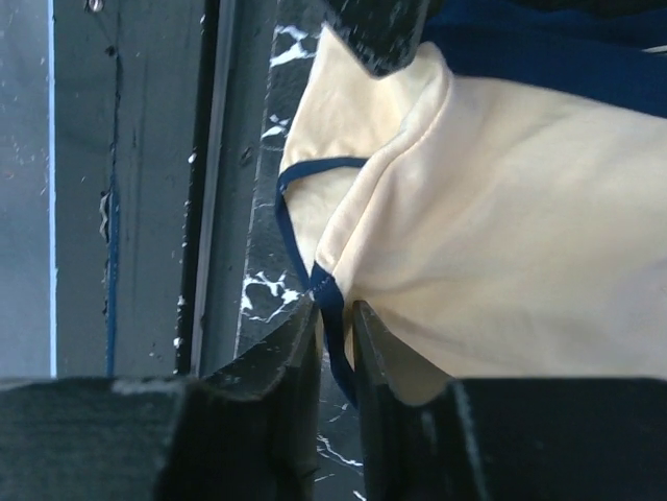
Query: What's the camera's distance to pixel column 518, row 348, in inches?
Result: 5.9 in
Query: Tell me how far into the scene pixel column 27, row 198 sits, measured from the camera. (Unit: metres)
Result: 0.296 m
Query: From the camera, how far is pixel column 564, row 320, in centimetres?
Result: 14.3 cm
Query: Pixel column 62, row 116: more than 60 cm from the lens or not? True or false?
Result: false
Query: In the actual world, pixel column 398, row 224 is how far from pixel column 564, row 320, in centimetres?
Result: 6.8 cm
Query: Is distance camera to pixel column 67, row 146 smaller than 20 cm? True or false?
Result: false
